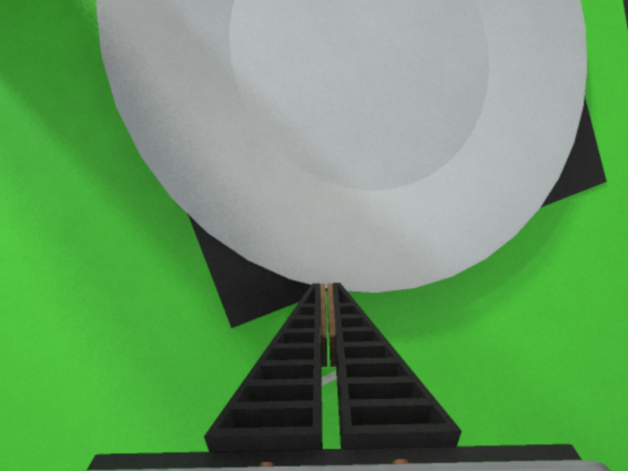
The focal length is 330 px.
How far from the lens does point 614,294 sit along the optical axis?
217 millimetres

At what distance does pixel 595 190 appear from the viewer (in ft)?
0.701

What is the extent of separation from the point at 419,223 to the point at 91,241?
168 mm

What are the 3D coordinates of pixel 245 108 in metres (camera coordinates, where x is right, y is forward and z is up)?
(-0.035, 0.169, 0.065)

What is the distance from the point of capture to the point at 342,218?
172 mm

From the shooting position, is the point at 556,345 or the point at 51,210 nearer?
the point at 51,210

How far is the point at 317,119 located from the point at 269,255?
7.7 cm

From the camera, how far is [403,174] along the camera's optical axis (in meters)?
0.184

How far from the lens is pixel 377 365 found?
0.106 meters

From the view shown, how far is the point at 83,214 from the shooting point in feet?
0.530

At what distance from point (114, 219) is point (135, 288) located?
3.6 centimetres

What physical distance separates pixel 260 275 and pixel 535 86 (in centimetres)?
19.1

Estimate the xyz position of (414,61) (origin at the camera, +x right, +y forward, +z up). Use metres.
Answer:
(0.056, 0.185, 0.097)

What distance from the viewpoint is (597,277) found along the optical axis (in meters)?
0.214

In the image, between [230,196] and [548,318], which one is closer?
[230,196]

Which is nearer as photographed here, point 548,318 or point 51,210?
point 51,210

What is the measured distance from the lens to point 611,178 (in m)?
0.216

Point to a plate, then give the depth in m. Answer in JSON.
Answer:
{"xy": [351, 114], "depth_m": 0.179}
